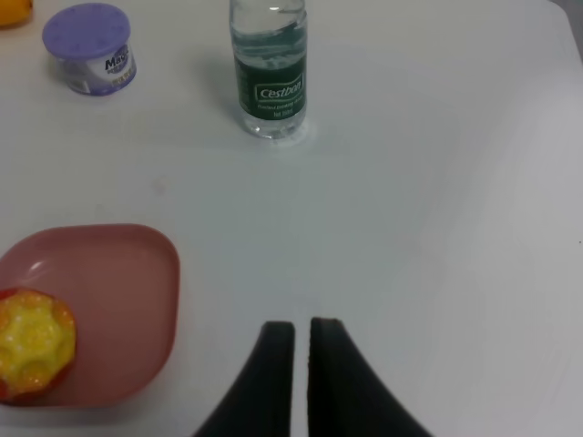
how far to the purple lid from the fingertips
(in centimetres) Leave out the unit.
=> 42.2
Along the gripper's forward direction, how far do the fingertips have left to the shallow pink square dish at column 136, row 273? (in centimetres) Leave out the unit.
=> 25.6
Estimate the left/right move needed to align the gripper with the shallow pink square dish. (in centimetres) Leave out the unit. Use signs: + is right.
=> -10.7
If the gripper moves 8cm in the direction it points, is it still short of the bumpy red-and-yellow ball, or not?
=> Yes
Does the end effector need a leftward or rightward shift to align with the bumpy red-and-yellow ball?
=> left
